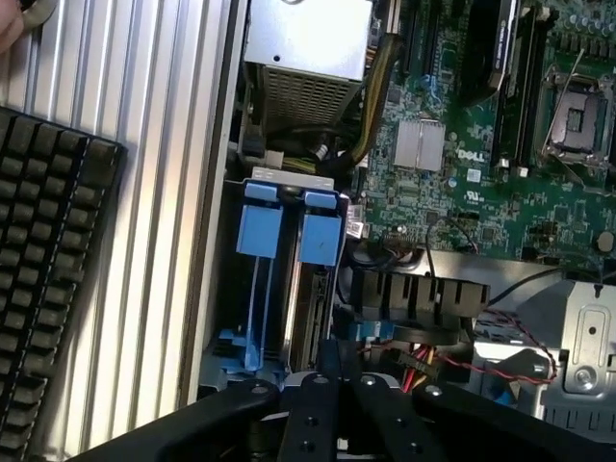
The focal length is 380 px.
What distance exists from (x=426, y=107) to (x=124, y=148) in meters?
0.28

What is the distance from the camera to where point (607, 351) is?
0.29m

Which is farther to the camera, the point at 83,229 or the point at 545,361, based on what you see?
the point at 83,229

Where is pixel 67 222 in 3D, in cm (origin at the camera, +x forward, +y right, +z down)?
(31.2, -19.9, -1.0)

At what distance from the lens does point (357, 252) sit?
357 mm

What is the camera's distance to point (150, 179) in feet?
1.15

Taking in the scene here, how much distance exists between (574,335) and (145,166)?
0.39 meters

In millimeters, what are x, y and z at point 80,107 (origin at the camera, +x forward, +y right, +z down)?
(341, -207, -117)

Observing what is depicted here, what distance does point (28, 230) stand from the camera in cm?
30.8

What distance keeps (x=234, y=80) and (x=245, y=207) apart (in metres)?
0.06

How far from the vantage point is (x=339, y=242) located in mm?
211

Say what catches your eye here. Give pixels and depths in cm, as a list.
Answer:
- disk (320, 240): 20.7 cm
- keyboard (47, 289): 31.1 cm

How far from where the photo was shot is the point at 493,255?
36.5cm

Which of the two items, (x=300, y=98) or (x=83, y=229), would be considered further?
(x=83, y=229)

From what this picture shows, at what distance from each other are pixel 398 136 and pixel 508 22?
116 mm

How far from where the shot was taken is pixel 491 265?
37.4 cm

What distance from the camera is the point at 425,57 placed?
0.35 meters

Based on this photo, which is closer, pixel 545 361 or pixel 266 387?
pixel 266 387
